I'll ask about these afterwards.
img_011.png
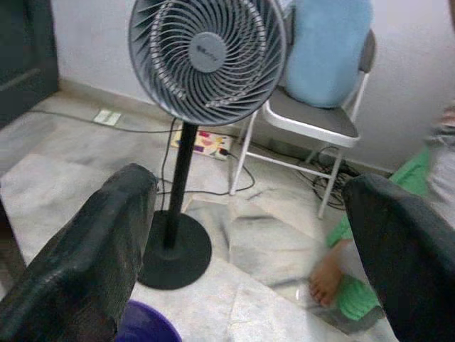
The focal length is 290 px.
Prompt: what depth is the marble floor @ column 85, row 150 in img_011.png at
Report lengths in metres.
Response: Depth: 1.163 m.

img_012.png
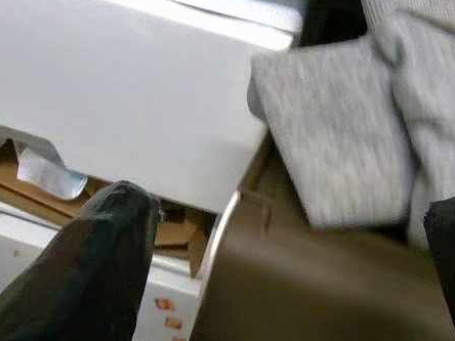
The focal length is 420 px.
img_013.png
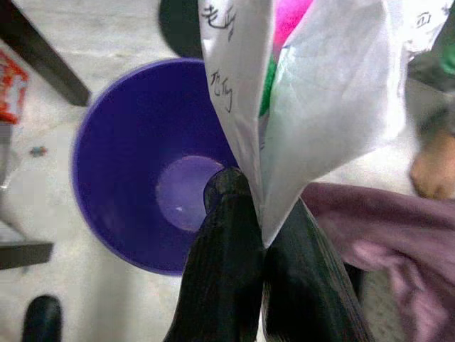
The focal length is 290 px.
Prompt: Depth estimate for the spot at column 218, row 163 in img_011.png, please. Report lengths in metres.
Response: It's about 1.323 m away.

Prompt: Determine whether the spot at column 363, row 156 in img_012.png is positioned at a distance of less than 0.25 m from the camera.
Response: yes

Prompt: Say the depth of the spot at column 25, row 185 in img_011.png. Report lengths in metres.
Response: The camera is 0.972 m from the spot at column 25, row 185 in img_011.png.

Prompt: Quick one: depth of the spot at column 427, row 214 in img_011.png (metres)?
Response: That's 0.069 m.

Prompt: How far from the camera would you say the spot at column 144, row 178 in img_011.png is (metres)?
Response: About 0.089 m from the camera.

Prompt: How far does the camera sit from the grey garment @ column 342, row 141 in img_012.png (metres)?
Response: Estimated at 0.159 m.

